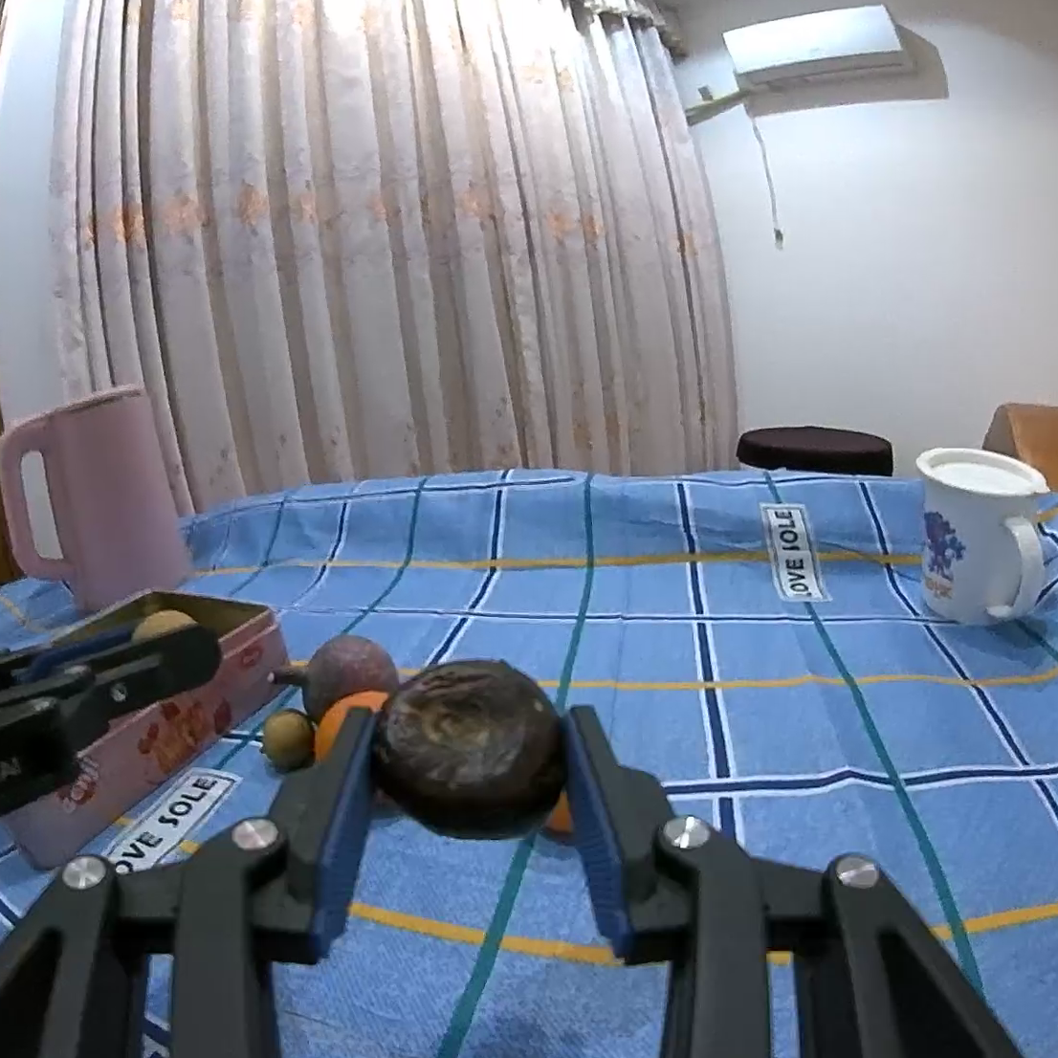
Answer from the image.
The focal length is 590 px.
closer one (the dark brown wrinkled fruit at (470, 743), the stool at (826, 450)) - The dark brown wrinkled fruit
